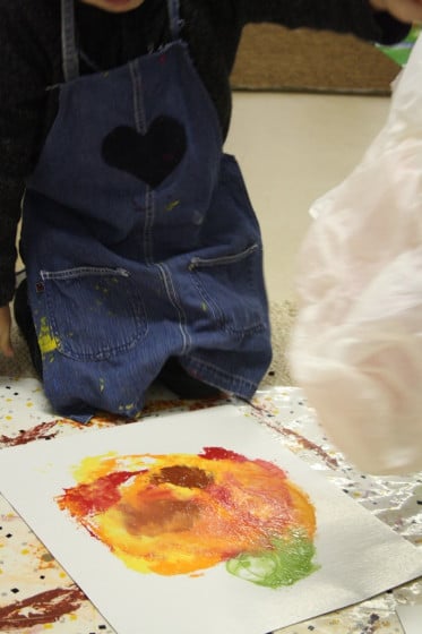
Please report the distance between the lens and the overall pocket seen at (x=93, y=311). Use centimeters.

165.4 centimeters

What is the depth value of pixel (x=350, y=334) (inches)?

49.4 inches

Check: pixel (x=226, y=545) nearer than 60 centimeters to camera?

no

